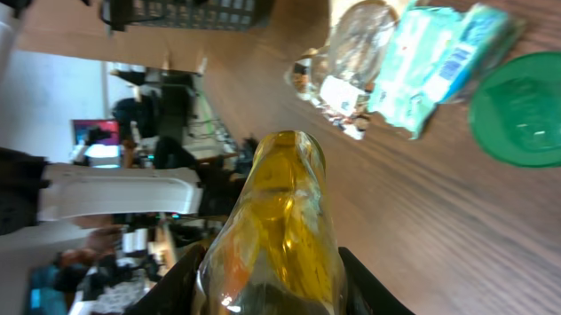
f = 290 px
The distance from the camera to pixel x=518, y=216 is twenty-four centimetres.
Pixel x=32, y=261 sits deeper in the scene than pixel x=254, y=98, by two hundred ninety centimetres.
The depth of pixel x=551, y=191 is twenty-two centimetres.
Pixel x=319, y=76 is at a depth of thirty-nine centimetres.
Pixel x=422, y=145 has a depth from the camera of thirty-one centimetres.
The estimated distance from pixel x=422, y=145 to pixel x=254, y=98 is forty-one centimetres.
